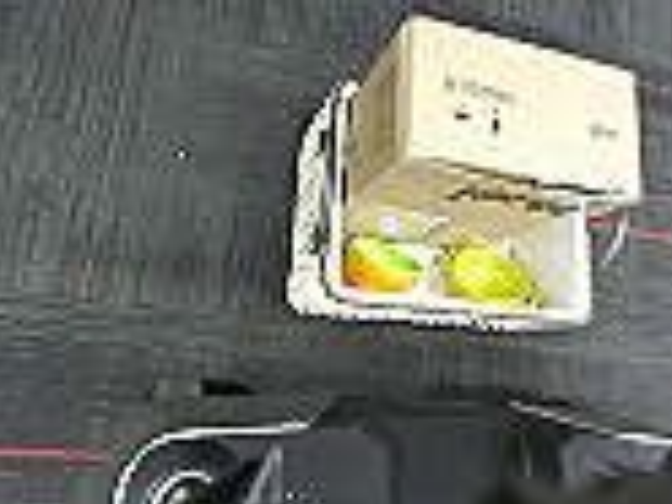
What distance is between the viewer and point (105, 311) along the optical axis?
63.6cm

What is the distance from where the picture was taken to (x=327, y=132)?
0.59 m

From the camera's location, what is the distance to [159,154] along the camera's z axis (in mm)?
698

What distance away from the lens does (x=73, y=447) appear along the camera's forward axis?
23.38 inches

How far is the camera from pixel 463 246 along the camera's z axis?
0.75 meters

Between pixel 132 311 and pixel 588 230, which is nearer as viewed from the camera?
pixel 132 311

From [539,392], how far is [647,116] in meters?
0.64

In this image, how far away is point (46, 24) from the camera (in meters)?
0.69

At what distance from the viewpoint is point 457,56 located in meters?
0.47

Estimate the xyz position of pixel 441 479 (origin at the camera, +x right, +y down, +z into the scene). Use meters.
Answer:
(0.109, 0.235, 0.491)

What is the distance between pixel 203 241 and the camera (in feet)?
2.27

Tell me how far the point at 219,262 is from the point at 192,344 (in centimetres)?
11.9

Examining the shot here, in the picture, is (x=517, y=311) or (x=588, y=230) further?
(x=588, y=230)

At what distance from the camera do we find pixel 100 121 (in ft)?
2.24

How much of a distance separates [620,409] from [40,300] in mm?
935

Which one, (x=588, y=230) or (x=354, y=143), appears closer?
(x=354, y=143)

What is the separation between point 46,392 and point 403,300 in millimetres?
456

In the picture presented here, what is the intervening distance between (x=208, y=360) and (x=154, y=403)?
0.18m

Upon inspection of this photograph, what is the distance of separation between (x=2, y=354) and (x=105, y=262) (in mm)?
162

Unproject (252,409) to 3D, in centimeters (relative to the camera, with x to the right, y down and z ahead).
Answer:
(-8.1, 15.3, 46.7)

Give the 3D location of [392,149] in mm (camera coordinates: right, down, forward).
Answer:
(54, -97, 461)
